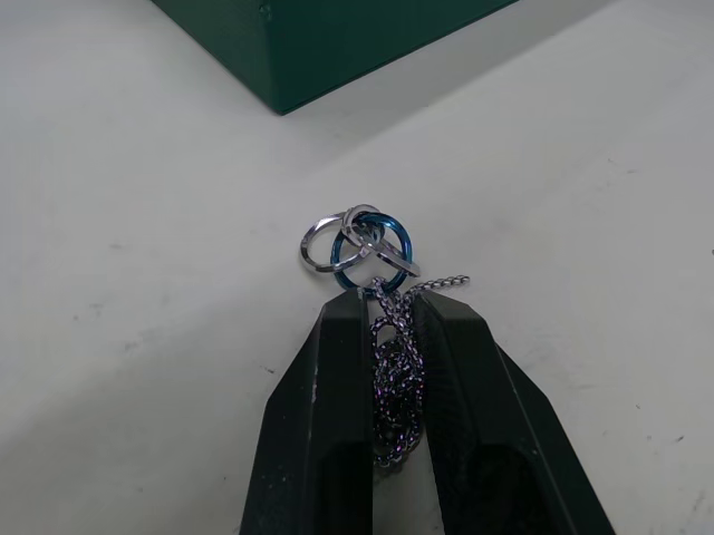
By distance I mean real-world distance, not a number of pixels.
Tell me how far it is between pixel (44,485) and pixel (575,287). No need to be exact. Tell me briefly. About 12 cm apart.
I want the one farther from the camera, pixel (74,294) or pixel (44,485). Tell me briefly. Probably pixel (74,294).
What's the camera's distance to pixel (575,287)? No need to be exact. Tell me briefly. Maybe 10 cm.
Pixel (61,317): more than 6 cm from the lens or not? Yes
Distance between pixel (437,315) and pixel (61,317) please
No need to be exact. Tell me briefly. Best guess: 8 cm.
